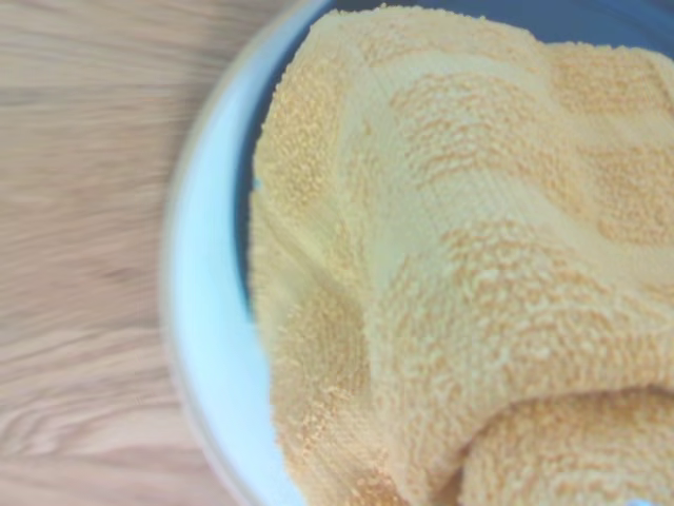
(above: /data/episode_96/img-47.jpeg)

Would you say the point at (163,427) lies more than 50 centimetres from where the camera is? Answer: No
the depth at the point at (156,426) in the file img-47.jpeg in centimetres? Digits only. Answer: 25.9
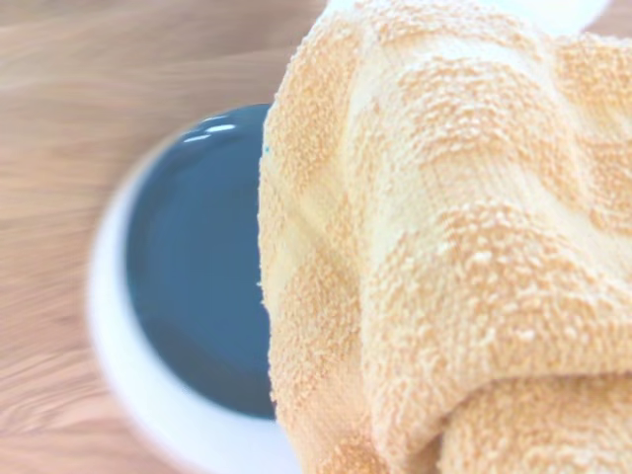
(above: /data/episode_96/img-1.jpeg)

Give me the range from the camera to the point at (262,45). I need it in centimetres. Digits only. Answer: 44.3
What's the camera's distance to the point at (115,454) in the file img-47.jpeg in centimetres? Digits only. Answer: 25.9
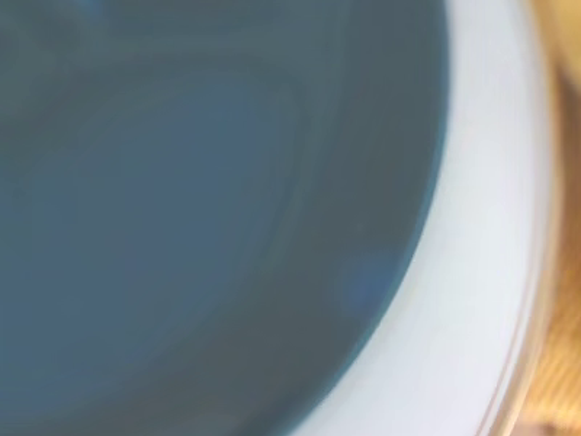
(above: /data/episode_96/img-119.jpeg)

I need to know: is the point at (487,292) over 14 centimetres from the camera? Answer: Yes
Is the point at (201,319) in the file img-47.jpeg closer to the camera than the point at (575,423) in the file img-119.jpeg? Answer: No
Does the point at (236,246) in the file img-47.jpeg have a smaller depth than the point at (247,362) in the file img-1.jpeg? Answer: Yes
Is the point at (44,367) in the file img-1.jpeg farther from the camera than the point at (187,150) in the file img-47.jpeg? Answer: Yes
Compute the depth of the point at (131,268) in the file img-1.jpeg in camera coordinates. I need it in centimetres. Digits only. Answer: 41.3
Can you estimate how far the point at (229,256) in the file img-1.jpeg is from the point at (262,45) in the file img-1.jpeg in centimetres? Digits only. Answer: 16.0
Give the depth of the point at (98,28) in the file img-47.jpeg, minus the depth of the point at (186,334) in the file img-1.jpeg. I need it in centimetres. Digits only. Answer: -14.4
